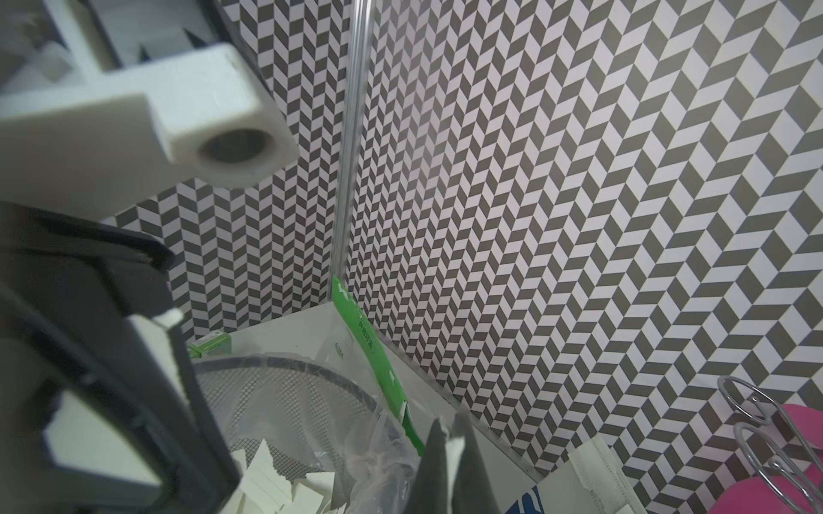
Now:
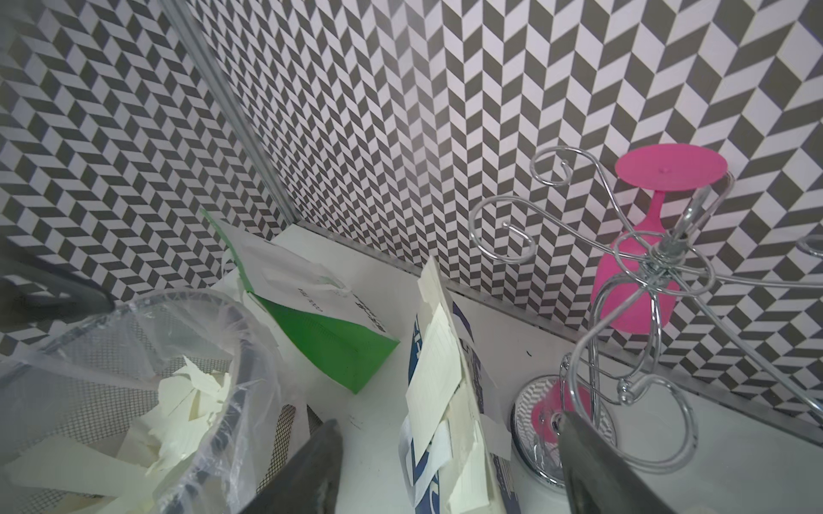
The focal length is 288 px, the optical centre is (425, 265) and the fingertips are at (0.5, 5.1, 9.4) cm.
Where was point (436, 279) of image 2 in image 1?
[605, 464]
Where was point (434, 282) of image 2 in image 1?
[606, 472]
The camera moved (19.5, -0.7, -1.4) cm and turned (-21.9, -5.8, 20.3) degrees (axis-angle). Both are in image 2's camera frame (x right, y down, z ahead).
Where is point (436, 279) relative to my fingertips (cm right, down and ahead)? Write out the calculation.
In image 1: (605, 464)
Lens distortion: small
Without the rotation = (605, 464) rotated by (21.9, 5.8, -20.3) degrees = (658, 270)
Disparity in x = 658 - 436 = 222 px
Pixels from centre = 658 - 425 = 233 px
Depth = (focal length * move right - pixels from centre * move ahead) / disparity = (288 * 19.5 - 233 * (-1.4)) / 222 = (5616 - (-326.2)) / 222 = 5942.2 / 222 = 26.8 cm
Right of the camera = (x - centre x) * depth / focal length = (436 - 425) * 26.8 / 288 = 1.0 cm
Down from the camera = (y - centre y) * depth / focal length = (279 - 265) * 26.8 / 288 = 1.3 cm
Offset = (right, down, depth) - fingertips = (1.0, 1.3, 26.8) - (0.5, 5.1, 9.4) = (0.5, -3.8, 17.4) cm
Between the fingers? no
